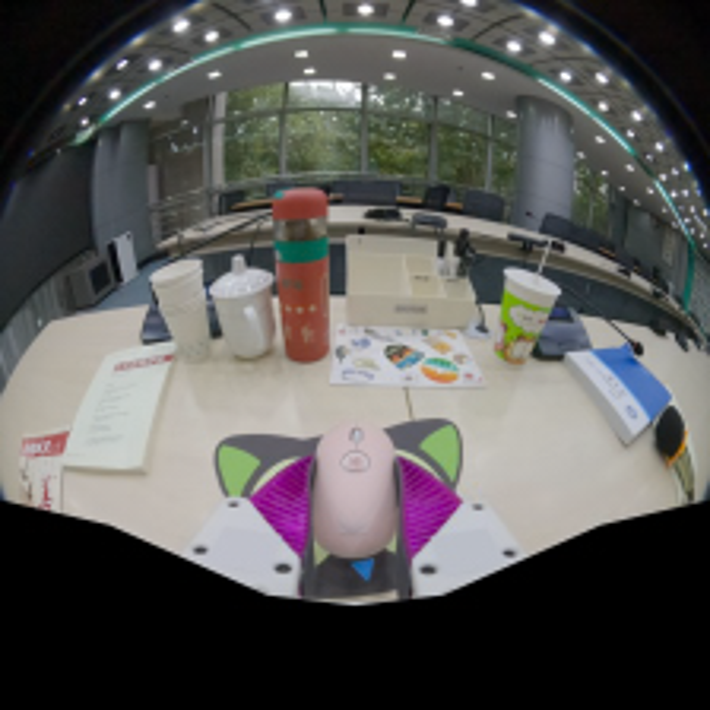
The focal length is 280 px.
Q1. How far apart are the spot at (213, 185) and the spot at (413, 388) in real space, point to point? Tell me briefly.
A1. Close to 5211 millimeters.

Q2. Along the viewing direction, how far away is the spot at (255, 540)? Answer in a sentence.
A2. The camera is 71 millimeters from the spot at (255, 540).

Q3. At what distance from the camera does the spot at (213, 185) appear? Tell me briefly.
A3. Somewhere near 3725 millimeters.

Q4. If you stretched a string from the spot at (331, 147) straight to the spot at (508, 280), how long would it be? Tell me briefly.
A4. Best guess: 4835 millimeters.

Q5. what depth is the spot at (226, 315) at
Tell me briefly.
A5. Depth: 325 millimeters.

Q6. For this image, determine the depth of the spot at (508, 280). Answer in a sentence.
A6. Its depth is about 327 millimeters.

Q7. Estimate depth: the spot at (413, 388). Tell me briefly.
A7. Maybe 339 millimeters.

